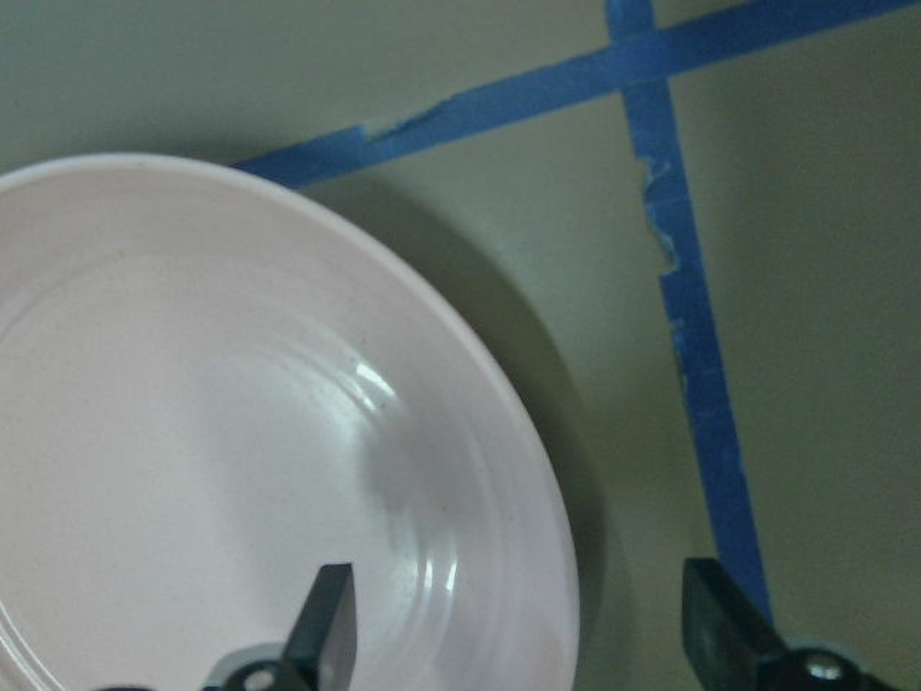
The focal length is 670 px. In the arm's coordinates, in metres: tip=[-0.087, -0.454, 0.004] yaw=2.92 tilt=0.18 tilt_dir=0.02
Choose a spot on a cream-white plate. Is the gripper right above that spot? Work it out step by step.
Cream-white plate: pixel (245, 402)
Going straight down, the gripper lands at: (517, 580)
Offset right in the picture ≈ -0.070 m
Offset up in the picture ≈ 0.042 m
Picture right, in the arm's axes = (cos(yaw), sin(yaw)) = (cos(2.92), sin(2.92)) = (-0.976, 0.220)
Picture up, in the arm's axes = (-sin(yaw), cos(yaw)) = (-0.220, -0.976)
Move = offset right · picture right + offset up · picture up = -0.070 · (-0.976, 0.220) + 0.042 · (-0.220, -0.976) = (0.059, -0.056) m
Target = tip + move = (-0.087, -0.454) + (0.059, -0.056) = (-0.028, -0.510) m
Length of the move = √(0.059² + (-0.056)²) = 0.081 m
Lined up (within 0.02 m)? 0.081 ≥ 0.02, so no
